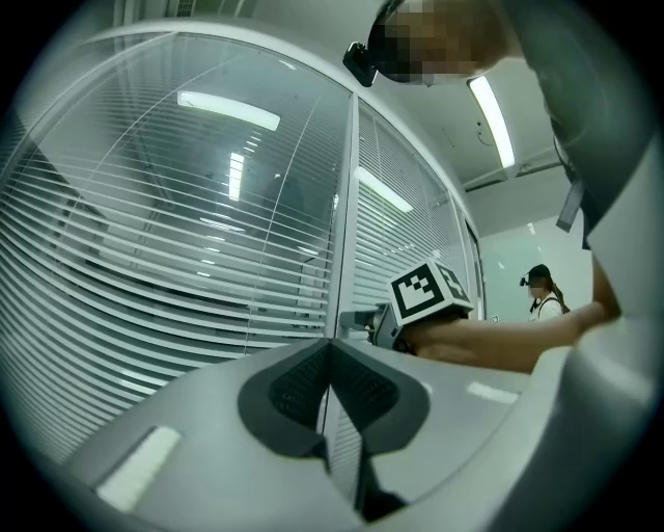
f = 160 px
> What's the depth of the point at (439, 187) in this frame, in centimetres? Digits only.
110.0
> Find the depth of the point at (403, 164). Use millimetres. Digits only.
742
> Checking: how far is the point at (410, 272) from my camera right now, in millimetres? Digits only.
181
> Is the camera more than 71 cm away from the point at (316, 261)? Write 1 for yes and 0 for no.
0
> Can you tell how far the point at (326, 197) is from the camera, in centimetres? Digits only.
38.3
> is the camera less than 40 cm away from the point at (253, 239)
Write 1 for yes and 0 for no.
1
